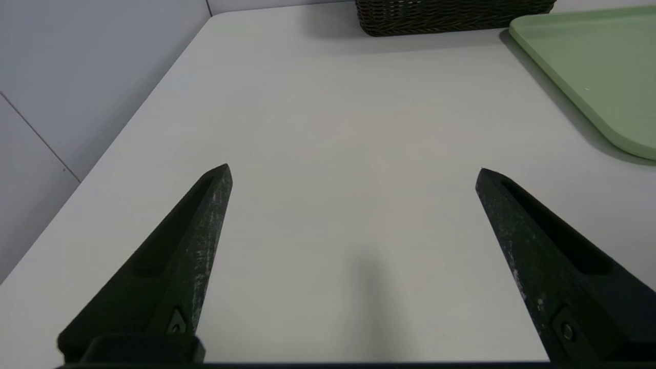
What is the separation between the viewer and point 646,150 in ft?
0.745

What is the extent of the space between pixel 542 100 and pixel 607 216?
13.7 centimetres

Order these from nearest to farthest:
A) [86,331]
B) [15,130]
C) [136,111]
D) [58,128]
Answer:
1. [86,331]
2. [15,130]
3. [58,128]
4. [136,111]

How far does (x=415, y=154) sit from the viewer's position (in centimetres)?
26.2

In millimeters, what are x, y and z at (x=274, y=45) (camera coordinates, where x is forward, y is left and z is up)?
(444, 71, 190)

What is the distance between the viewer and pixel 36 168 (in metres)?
0.256

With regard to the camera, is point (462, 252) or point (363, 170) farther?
point (363, 170)

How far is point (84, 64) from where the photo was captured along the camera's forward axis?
307mm

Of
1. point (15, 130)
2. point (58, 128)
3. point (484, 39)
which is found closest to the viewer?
point (15, 130)

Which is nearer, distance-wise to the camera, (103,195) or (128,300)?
(128,300)

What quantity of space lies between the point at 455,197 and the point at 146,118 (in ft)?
1.011

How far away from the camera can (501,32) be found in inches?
16.21

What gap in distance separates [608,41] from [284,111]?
36.6 centimetres

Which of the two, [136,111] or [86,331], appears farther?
[136,111]

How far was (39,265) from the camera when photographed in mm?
217

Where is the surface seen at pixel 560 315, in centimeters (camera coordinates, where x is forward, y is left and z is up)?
(7.8, -5.6, -3.1)

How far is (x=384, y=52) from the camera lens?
39.7cm

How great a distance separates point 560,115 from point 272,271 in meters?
0.272

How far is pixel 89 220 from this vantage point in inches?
9.56

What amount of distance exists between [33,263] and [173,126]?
0.519ft

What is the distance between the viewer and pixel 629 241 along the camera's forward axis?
0.191 meters

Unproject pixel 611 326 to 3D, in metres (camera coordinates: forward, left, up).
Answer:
(0.064, -0.055, -0.027)

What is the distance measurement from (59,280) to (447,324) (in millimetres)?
235
